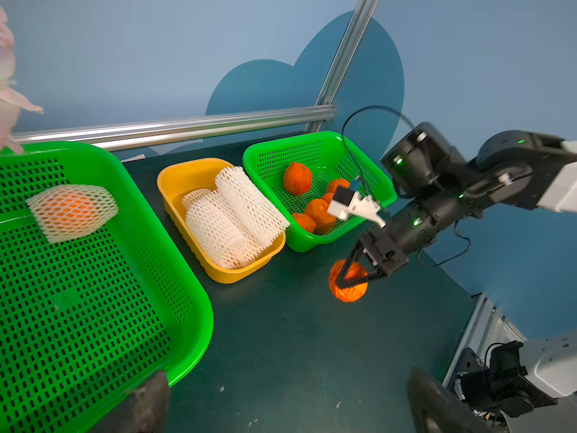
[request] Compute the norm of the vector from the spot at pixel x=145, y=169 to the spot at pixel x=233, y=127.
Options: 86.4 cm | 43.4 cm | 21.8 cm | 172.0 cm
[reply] 21.8 cm
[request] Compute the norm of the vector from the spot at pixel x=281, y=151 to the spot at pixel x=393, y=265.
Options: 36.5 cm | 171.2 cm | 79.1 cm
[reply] 36.5 cm
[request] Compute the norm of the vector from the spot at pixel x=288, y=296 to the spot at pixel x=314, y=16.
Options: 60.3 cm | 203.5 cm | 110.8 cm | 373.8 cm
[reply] 60.3 cm
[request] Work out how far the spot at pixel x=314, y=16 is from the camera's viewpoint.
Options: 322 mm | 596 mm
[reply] 596 mm
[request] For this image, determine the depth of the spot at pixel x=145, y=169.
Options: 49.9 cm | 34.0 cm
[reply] 49.9 cm
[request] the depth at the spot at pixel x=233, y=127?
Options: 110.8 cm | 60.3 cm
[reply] 60.3 cm
